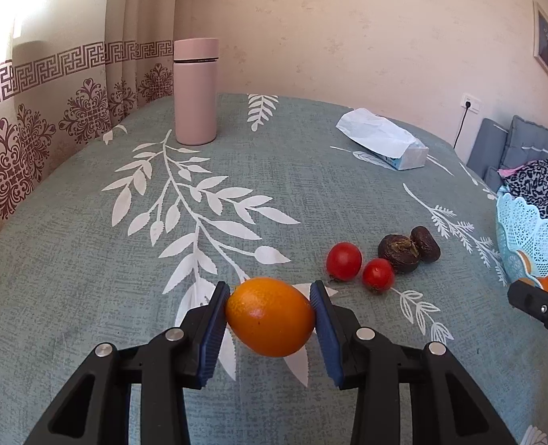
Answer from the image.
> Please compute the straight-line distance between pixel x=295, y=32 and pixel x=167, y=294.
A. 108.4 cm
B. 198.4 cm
A
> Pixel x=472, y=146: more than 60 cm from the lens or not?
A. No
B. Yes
B
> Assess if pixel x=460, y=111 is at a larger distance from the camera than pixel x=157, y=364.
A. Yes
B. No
A
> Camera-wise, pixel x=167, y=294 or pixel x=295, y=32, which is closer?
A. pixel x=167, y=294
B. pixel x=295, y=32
A
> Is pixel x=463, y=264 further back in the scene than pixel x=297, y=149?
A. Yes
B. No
B
